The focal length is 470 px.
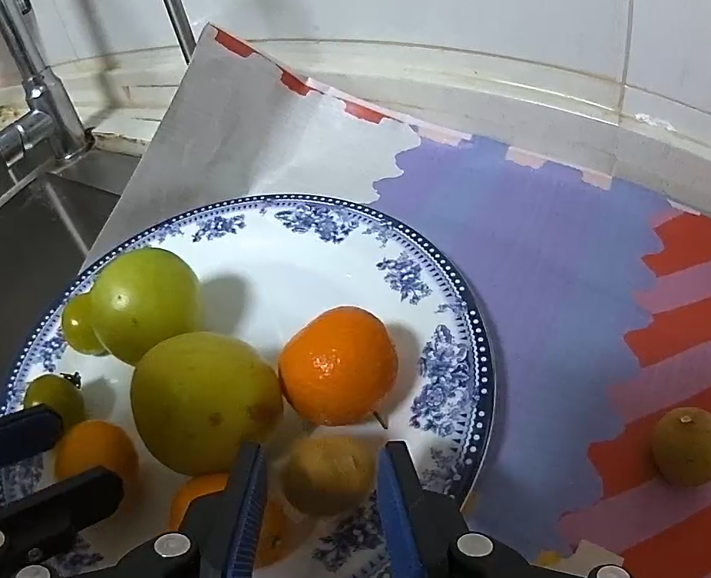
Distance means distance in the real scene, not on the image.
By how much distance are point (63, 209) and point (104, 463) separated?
1.041ft

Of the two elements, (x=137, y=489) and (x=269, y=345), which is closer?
(x=137, y=489)

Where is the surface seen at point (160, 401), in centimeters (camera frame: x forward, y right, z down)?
(13.2, -5.9, 3.3)

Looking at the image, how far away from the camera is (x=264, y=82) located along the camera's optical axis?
27.2cm

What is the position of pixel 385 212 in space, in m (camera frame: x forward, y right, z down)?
(0.251, 0.016, -0.041)

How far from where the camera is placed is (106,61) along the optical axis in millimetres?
453

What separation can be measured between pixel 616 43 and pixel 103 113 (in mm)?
511

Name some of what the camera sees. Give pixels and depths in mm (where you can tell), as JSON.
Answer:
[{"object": "blue-and-white plate", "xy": [437, 275], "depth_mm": 196}, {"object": "small brown fruit", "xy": [329, 473]}, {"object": "striped mat", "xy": [545, 261], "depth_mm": 210}]

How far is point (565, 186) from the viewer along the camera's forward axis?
23.8 centimetres

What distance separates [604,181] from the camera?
23.4 centimetres

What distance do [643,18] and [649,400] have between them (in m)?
0.183

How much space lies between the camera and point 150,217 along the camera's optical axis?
0.257m

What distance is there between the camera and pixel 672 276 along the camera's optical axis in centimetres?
19.4

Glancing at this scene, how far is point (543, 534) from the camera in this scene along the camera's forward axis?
129 millimetres

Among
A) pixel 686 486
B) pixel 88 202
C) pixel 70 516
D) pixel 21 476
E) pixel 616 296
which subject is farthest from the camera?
pixel 88 202

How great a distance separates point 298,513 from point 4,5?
1.646ft

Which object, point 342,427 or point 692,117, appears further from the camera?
point 692,117

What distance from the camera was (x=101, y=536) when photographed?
13.7 cm
